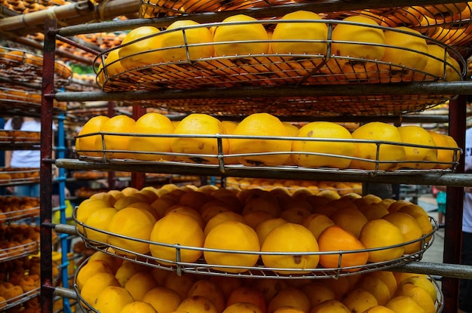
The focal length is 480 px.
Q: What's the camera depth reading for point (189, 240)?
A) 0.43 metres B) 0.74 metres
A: B
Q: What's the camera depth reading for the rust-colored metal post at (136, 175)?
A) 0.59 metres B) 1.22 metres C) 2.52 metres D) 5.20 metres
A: B
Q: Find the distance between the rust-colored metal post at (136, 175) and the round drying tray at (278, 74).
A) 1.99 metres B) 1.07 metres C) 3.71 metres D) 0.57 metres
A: D
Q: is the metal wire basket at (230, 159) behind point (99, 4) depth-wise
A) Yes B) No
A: B
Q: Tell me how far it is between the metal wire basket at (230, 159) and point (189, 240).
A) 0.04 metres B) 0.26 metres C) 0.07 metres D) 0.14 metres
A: D
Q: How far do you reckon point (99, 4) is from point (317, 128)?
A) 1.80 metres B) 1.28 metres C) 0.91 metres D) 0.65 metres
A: C
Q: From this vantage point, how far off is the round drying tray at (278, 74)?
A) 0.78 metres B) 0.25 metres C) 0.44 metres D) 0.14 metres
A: A
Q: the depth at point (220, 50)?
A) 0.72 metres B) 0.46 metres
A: A
